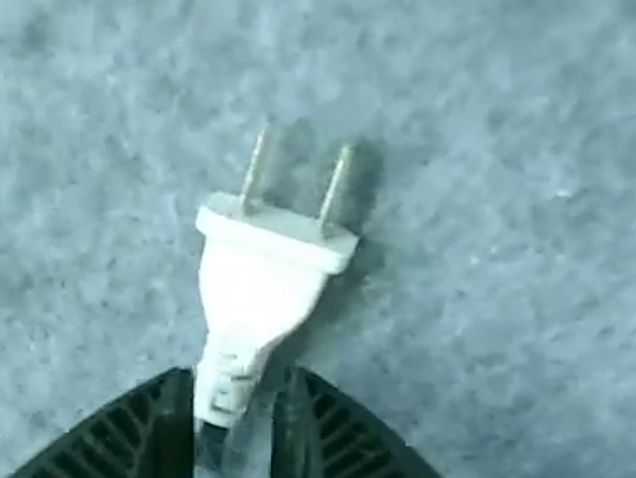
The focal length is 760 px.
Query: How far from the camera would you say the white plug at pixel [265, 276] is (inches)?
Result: Measured from the camera, the white plug at pixel [265, 276] is 4.6 in away.
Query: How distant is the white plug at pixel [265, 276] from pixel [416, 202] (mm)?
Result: A string stretched from pixel [416, 202] to the white plug at pixel [265, 276] would measure 26 mm.
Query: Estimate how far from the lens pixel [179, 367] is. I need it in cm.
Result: The depth of pixel [179, 367] is 13.6 cm.
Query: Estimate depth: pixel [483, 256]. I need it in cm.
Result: Measured from the camera, pixel [483, 256] is 12.2 cm away.
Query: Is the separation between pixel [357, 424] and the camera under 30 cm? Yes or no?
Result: yes
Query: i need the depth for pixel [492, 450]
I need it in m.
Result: The z-distance from the camera to pixel [492, 450] is 0.134 m.
